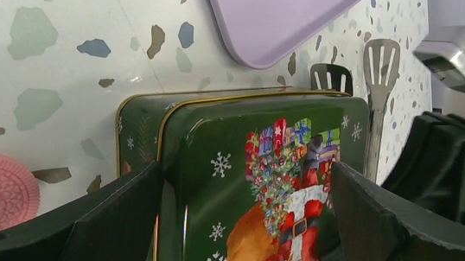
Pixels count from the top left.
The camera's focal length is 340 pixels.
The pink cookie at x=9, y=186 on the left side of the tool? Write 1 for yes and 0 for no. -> 1
